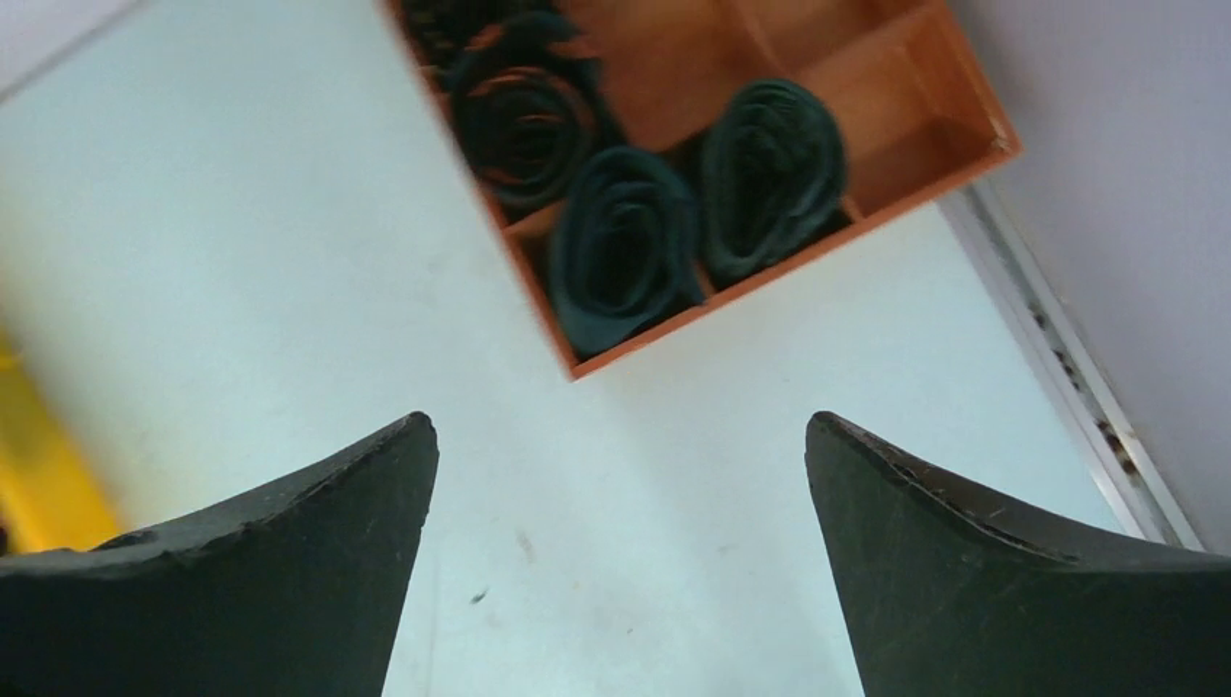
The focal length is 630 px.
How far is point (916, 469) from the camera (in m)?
0.101
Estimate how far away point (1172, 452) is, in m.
0.361
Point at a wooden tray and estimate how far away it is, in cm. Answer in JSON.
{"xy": [878, 54], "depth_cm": 35.4}
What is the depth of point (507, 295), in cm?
39.4
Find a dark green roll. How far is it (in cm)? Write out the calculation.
Position in the image: (622, 275)
Edges: (582, 171), (657, 321)
Size in pixels = √((657 − 582)² + (321 − 171)²) = 168 px
Physical size ≈ 8.3 cm
Depth = focal length × physical size ÷ size in pixels = 630 × 8.3 ÷ 168 = 31.1 cm
